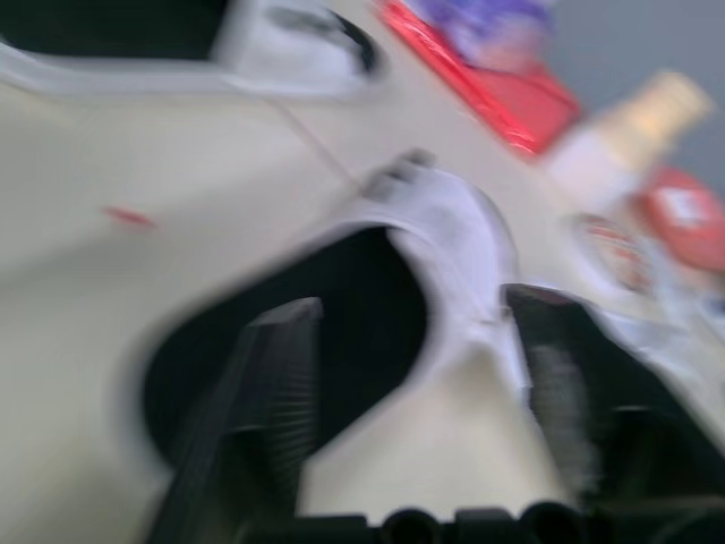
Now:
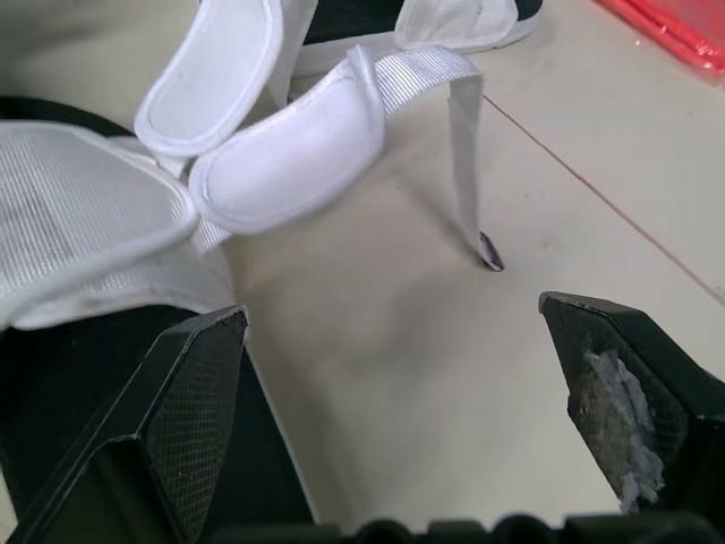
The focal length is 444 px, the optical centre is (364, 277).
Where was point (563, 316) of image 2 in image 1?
on the gripper
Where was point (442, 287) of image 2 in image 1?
hidden
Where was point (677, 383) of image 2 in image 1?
on the gripper
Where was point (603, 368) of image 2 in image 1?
on the gripper
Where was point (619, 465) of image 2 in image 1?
on the gripper
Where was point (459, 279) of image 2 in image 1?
hidden
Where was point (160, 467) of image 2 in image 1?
on the gripper
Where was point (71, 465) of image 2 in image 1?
on the gripper
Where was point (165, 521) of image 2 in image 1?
on the gripper
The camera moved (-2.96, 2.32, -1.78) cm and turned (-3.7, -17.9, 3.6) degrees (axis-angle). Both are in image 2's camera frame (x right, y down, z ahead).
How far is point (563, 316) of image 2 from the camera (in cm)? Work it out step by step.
In image 1: it moves with the camera, so can't triangulate
Depth ≈ 9.1 cm
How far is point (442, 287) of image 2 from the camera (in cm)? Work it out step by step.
In image 1: hidden, so can't triangulate
Depth ≈ 20.6 cm
